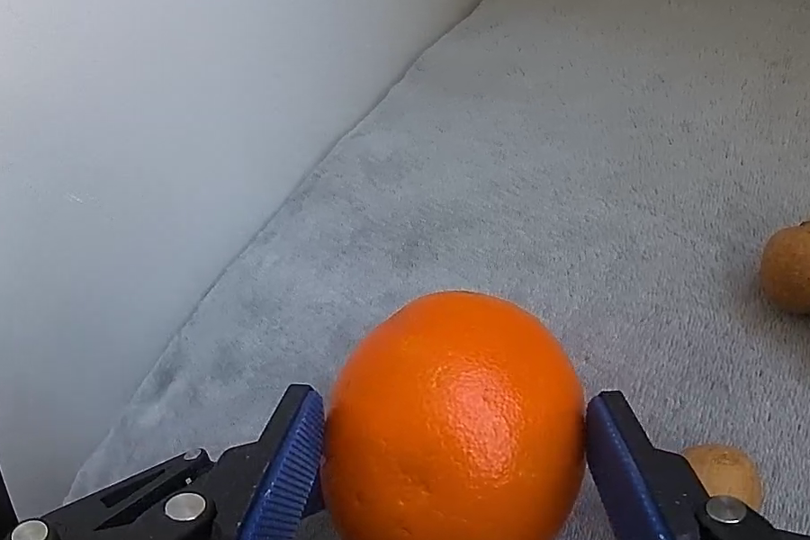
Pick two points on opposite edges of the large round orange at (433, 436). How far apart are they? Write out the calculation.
Actual size ≈ 5.6 cm
Edge pixels: (324, 435), (583, 439)
Size in the image = √((583 - 324)² + (439 - 435)²) = 259 px
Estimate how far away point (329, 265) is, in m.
0.222
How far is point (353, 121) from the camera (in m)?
0.274
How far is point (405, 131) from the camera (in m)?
0.242
